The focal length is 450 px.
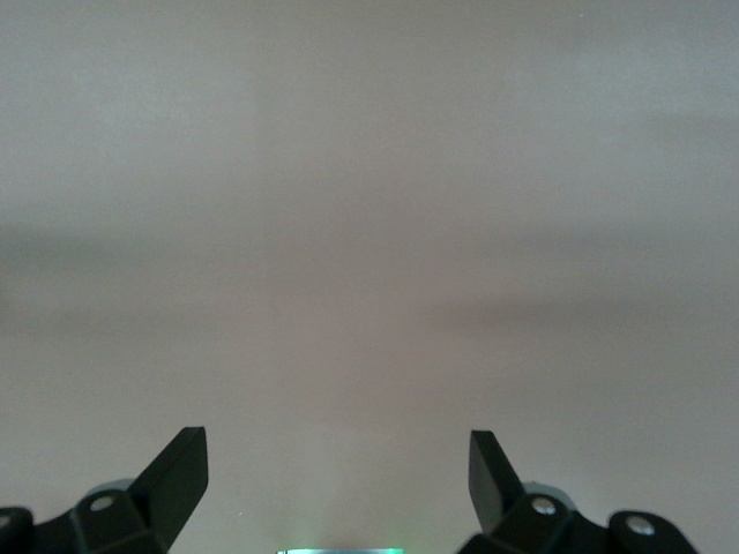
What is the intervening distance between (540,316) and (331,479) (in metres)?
0.373

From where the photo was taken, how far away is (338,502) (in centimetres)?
65.6

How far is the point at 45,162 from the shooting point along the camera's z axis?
1.683 ft

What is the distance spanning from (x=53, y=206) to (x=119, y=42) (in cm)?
20.6

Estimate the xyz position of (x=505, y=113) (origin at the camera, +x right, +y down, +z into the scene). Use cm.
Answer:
(15.1, -18.8, 50.5)

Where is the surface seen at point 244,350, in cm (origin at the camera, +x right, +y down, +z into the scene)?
(-16.8, 9.4, 58.5)

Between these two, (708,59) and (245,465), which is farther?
(245,465)

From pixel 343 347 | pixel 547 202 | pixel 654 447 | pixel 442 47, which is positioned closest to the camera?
pixel 442 47

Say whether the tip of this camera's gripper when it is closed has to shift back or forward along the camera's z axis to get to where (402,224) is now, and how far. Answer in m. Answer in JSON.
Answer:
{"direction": "forward", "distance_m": 0.377}

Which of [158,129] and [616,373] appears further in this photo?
[616,373]

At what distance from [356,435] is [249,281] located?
0.262 meters

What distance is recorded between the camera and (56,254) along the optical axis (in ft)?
1.787

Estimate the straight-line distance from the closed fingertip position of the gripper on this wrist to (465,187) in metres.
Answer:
0.419

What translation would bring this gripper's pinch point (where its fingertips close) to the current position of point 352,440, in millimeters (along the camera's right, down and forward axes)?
(-17, 167, 462)

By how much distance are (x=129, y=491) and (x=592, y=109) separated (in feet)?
1.833

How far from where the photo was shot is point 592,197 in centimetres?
53.3

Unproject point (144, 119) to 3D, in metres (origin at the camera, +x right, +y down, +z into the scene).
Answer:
(-0.257, -0.180, 0.502)

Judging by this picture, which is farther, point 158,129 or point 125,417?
point 125,417

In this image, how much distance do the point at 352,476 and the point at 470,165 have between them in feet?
1.501

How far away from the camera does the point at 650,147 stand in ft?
1.694

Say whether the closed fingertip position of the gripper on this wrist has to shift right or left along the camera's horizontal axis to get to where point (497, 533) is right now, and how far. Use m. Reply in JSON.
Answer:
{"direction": "right", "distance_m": 0.038}

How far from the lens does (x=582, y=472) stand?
0.640 m

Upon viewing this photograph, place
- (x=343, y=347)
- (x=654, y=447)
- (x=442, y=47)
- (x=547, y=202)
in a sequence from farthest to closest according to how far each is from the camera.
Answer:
(x=654, y=447)
(x=343, y=347)
(x=547, y=202)
(x=442, y=47)

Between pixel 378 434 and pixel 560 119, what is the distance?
465 mm

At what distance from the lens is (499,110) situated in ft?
1.653

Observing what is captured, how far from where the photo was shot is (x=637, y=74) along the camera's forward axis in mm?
494

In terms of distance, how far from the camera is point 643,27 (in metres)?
0.480
